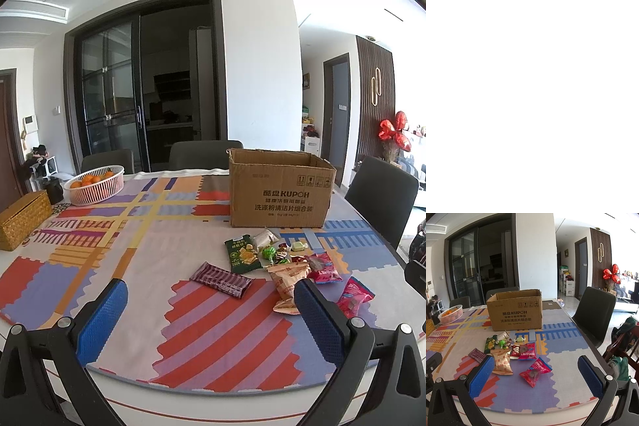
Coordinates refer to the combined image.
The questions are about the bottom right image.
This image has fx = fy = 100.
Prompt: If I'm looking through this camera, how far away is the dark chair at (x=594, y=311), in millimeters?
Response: 710 millimeters

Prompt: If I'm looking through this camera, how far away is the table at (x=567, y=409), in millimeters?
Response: 146 millimeters

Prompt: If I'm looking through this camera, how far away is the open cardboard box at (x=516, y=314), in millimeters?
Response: 420 millimeters

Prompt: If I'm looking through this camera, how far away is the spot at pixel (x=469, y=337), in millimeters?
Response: 431 millimeters

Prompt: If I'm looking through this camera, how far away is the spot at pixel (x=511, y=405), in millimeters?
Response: 170 millimeters

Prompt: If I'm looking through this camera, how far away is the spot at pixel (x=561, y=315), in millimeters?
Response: 572 millimeters

